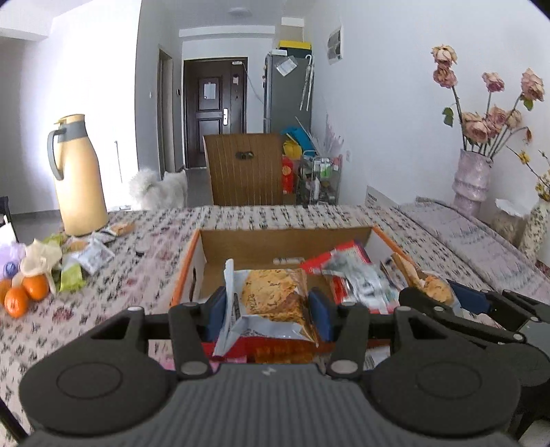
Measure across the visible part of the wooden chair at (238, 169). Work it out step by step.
Actual span ≈ 36.3 cm
Opposite edges: (209, 172), (282, 167)
Apparent span = √((282 − 209)² + (172 − 167)²) = 73 px
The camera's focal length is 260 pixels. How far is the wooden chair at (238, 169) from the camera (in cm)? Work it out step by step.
Distance from the camera = focal length × actual span ÷ apparent span = 260 × 36.3 ÷ 73 = 129.3 cm
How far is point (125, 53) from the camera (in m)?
1.893
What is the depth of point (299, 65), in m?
2.605
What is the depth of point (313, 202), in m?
2.213
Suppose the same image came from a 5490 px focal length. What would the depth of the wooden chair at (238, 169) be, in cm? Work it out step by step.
Distance from the camera = focal length × actual span ÷ apparent span = 5490 × 36.3 ÷ 73 = 2730.0 cm
